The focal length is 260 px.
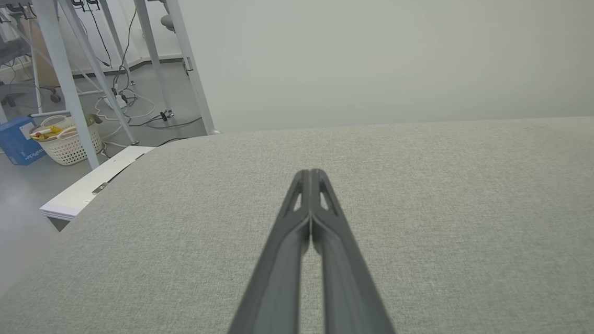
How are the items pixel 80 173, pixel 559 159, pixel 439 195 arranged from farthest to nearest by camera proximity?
pixel 80 173 > pixel 559 159 > pixel 439 195

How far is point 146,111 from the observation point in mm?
1693

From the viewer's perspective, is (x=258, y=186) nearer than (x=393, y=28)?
Yes

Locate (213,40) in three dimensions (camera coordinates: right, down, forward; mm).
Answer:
(-205, -313, 617)

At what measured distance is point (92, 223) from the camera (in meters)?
0.323

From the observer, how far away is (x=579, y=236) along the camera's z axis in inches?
8.83

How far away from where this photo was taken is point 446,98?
25.27 inches

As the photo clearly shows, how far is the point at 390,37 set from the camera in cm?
57.3

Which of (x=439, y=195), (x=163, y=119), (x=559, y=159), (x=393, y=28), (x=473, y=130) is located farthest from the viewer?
(x=163, y=119)

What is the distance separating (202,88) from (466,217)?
67.7 centimetres

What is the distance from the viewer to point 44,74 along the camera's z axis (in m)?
2.011

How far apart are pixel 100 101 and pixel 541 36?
2.513 metres

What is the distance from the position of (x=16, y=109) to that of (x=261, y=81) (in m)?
2.636

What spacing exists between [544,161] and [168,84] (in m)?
2.423

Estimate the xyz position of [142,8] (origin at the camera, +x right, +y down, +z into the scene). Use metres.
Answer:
(-0.777, -0.795, 1.232)

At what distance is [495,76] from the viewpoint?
23.51 inches

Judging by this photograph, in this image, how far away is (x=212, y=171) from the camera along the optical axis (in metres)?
0.375

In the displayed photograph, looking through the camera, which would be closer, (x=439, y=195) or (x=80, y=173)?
(x=439, y=195)

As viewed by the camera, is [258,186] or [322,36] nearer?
[258,186]

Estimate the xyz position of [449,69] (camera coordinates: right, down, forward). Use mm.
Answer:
(372, -238, 600)

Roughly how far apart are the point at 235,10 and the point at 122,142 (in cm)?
110.9

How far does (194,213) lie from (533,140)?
0.493m

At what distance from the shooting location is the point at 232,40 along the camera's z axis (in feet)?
2.013
